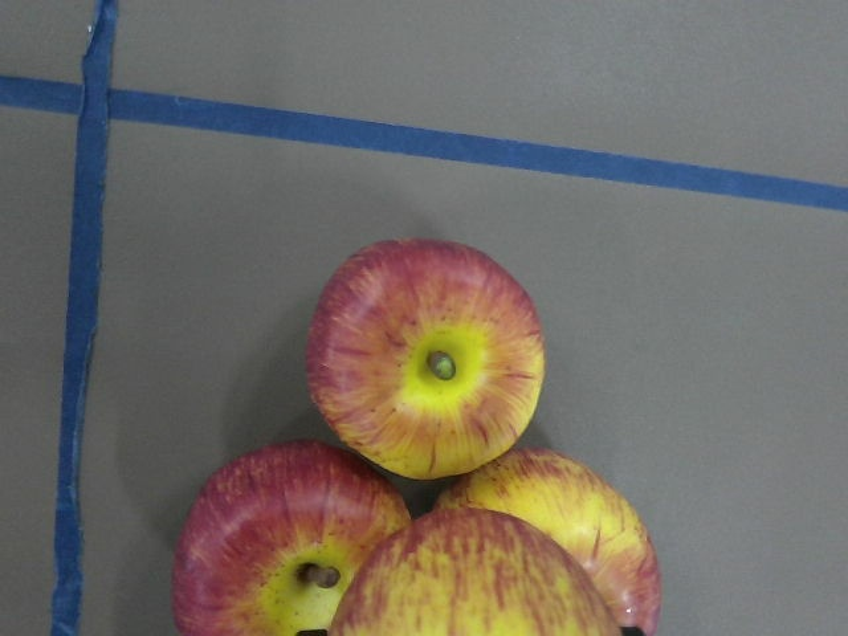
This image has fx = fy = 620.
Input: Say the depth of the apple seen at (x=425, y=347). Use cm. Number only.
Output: 16.3
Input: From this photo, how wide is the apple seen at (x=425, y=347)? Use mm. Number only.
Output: 65
